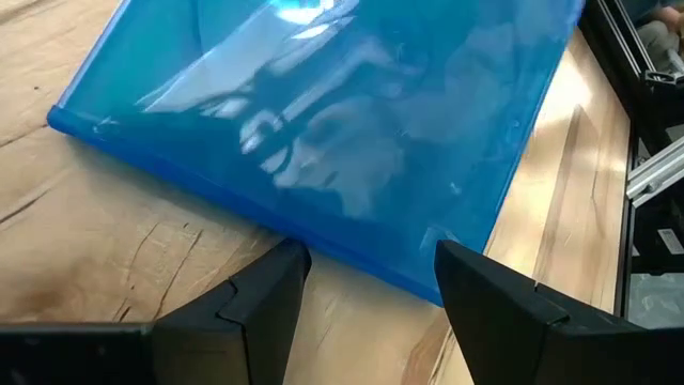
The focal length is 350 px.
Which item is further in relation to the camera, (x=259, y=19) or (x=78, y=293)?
(x=259, y=19)

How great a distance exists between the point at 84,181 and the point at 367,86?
0.086m

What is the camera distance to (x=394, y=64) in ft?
0.417

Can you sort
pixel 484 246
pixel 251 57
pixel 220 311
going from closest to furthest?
pixel 220 311 → pixel 251 57 → pixel 484 246

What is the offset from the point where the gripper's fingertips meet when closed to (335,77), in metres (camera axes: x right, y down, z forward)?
(-0.013, -0.057, 0.003)

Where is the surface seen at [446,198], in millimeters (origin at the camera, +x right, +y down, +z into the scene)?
(37, 1, 126)

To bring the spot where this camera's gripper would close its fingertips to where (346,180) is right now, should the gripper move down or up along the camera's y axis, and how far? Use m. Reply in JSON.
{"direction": "up", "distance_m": 0.024}

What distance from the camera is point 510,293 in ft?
0.232

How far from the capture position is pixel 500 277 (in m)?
0.078

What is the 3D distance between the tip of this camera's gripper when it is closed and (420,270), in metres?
0.016

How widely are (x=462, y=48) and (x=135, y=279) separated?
0.142m

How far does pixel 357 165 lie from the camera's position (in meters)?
0.110

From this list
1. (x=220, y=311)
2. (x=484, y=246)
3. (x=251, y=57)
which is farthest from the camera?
(x=484, y=246)

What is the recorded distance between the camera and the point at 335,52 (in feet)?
0.373

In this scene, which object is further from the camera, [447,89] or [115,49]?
[447,89]

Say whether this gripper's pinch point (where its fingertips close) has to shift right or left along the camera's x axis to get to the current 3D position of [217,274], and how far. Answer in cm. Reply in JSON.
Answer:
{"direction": "left", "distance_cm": 4.0}

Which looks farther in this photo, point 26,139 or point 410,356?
point 410,356

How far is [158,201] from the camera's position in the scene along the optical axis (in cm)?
7.8

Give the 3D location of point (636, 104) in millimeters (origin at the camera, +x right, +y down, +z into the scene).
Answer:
(265, -83, 311)

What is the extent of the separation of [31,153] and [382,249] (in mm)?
86

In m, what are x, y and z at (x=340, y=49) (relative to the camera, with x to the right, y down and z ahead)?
(-0.001, -0.049, 0.115)

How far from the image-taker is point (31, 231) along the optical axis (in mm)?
64

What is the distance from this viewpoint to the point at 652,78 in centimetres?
31.4

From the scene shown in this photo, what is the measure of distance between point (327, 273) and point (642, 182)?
28.6 cm

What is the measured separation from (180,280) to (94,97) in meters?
0.044

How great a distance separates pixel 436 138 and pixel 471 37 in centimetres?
5.3

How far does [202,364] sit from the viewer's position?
0.137 feet
